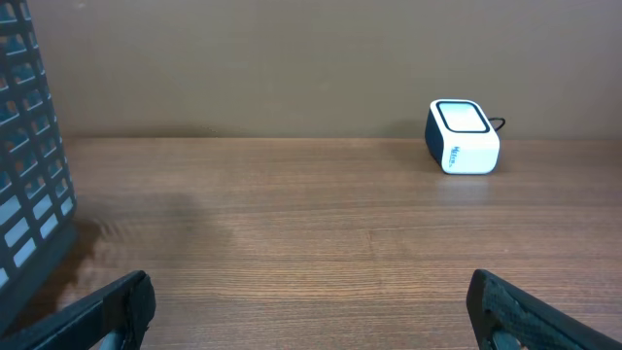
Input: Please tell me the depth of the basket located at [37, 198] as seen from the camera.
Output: I'd estimate 0.287 m.
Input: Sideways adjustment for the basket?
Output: It's 0.252 m to the left.
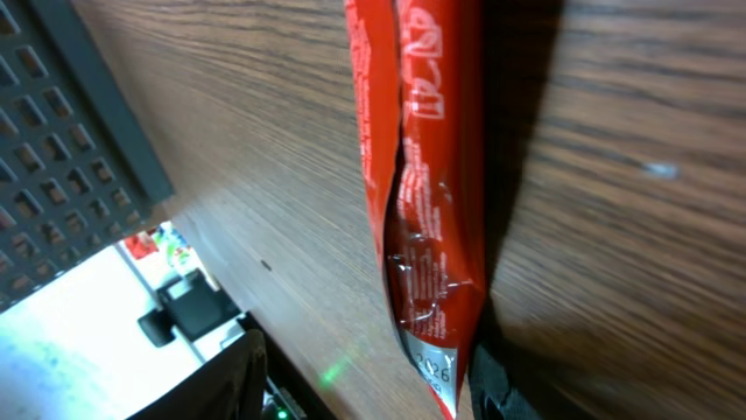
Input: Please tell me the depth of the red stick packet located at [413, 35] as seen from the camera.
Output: I'd estimate 0.048 m.
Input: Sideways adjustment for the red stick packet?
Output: It's 0.006 m to the right.
